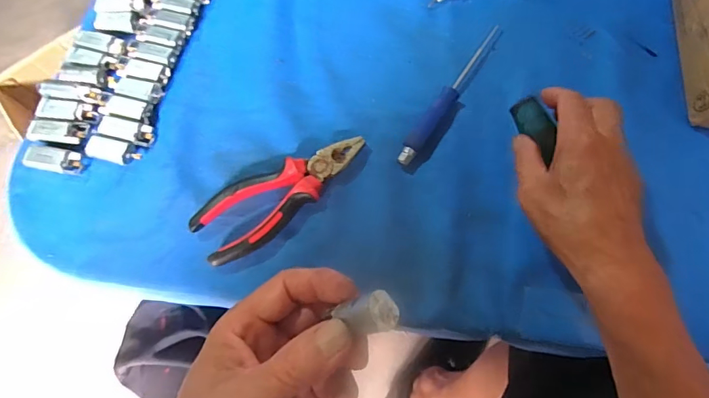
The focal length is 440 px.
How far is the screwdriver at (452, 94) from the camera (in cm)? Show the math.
Opposite edges: (500, 30), (398, 163)
Real size across the view ≈ 16.4 cm
Size in the image = √((500 − 398)² + (163 − 30)²) = 168 px
Depth = focal length × real size ÷ size in the image = 440 × 16.4 ÷ 168 = 43.0 cm
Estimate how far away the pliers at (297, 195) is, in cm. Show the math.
Opposite edges: (208, 256), (353, 159)
Real size across the view ≈ 14.9 cm
Size in the image = √((353 − 208)² + (256 − 159)²) = 174 px
Depth = focal length × real size ÷ size in the image = 440 × 14.9 ÷ 174 = 37.7 cm
